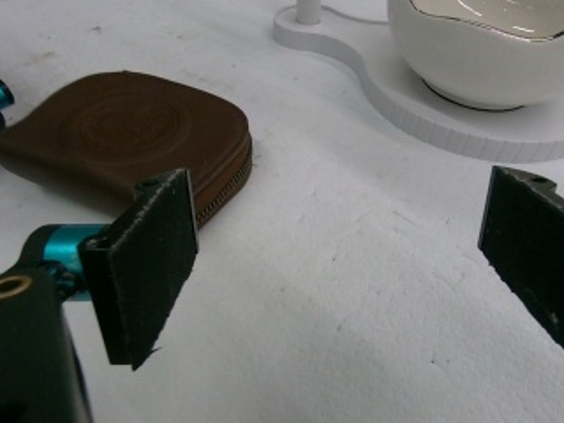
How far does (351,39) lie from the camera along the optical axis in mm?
288

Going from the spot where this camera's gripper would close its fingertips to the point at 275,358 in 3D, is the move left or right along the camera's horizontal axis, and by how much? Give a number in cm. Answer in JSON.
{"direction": "left", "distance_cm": 1.9}

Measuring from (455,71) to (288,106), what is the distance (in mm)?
105

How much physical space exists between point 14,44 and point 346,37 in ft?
0.868

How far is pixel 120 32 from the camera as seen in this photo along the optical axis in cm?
33.4

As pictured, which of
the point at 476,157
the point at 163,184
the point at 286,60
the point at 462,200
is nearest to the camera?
the point at 163,184

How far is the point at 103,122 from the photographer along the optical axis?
0.203 m

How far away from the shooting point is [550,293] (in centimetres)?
7.9

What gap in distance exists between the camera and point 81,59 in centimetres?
30.4

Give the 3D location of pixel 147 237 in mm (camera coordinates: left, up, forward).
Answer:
(28, -5, 83)

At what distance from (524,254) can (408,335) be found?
0.074 m

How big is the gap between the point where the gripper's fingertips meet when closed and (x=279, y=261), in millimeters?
68

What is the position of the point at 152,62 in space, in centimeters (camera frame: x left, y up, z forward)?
(9.8, 11.4, 29.8)

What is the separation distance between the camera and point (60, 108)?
0.213m

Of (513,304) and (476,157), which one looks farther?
(476,157)

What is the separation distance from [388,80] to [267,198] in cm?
12.1

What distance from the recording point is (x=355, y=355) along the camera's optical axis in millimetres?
146

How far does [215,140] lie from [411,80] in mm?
142

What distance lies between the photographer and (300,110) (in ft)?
0.828

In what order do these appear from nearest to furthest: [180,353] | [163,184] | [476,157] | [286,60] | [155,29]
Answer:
[163,184]
[180,353]
[476,157]
[286,60]
[155,29]

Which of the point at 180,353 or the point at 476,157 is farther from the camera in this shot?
the point at 476,157

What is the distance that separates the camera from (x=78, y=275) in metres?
0.080

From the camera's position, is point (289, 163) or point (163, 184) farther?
point (289, 163)

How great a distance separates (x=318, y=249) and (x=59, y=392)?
13.8 cm

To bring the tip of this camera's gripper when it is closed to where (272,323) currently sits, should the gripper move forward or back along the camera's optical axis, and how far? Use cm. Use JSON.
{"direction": "forward", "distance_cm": 4.4}

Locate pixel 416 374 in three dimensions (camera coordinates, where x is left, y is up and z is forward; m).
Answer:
(-0.050, -0.061, 0.140)

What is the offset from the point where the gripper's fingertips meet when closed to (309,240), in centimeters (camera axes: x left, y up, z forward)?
(0.3, -0.7, 7.1)
